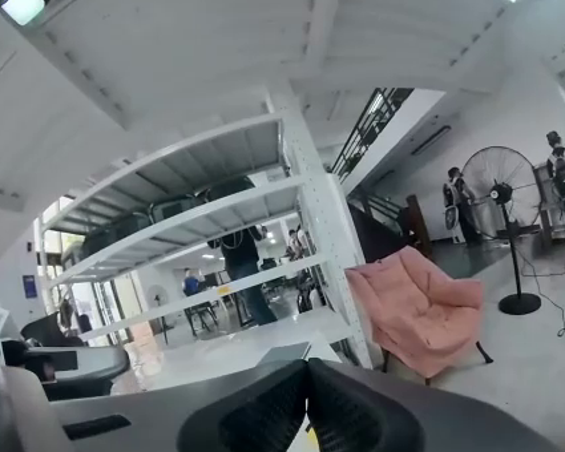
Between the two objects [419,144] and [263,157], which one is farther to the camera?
[419,144]

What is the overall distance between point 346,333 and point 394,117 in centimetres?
444.5

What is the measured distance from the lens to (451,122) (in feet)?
10.970

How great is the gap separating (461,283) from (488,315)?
100.8 centimetres

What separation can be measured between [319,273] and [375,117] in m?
5.163

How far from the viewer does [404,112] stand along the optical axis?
3371mm

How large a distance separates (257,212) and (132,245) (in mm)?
862

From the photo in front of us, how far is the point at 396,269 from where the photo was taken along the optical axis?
145.3 centimetres

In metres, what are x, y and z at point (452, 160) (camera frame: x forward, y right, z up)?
(3.555, 3.664, 1.613)

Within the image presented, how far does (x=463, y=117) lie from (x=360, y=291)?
4469 mm

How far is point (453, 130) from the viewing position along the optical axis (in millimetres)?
3332

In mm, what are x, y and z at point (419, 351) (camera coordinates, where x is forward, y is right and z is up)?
(791, 723, -649)

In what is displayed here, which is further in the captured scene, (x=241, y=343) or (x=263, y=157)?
(x=263, y=157)

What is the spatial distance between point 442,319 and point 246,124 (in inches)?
68.20

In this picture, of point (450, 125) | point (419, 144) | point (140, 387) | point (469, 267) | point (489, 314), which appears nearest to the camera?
point (140, 387)

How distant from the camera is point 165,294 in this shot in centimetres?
641.0

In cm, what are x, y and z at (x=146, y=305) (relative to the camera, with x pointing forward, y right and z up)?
(631.9, -498.8, -266.0)

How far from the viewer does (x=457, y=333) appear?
75.7cm

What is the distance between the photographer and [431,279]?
4.061 feet

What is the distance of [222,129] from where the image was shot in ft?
3.941

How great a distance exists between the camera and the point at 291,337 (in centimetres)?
114.2

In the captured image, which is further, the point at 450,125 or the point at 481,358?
the point at 450,125

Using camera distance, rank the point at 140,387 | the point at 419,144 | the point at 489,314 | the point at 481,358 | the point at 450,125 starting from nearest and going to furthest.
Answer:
the point at 140,387, the point at 481,358, the point at 489,314, the point at 450,125, the point at 419,144
